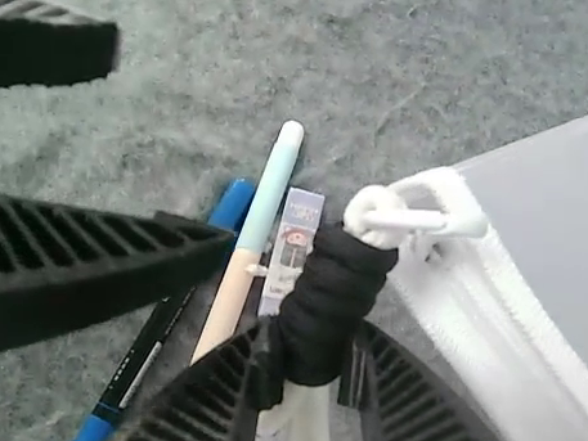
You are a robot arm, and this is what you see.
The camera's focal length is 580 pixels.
Find the distance between point 324,44 and the camera.
12.3 in

Checking: how far is point 128,352 from my camera right now?
9.5 in

For my depth test, please say which of point 139,403 and point 139,176 is the farther object.
Point 139,176

dist point 128,352 to point 139,176?
3.2 in

Distance, point 53,108 to point 541,102?
9.7 in

Guess how far point 586,252 is from the lens.
11.0 in

What depth would a depth sensor at the camera report for point 541,102?
12.0 in

